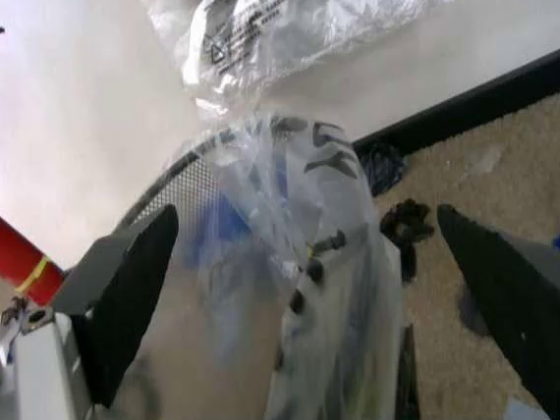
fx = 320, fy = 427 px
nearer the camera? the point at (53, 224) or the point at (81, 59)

The point at (81, 59) is the nearer one.

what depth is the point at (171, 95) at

Looks like 50.3 centimetres.

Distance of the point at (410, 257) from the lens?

Approximately 43.2 centimetres.

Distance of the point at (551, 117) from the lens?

About 43.3 centimetres.

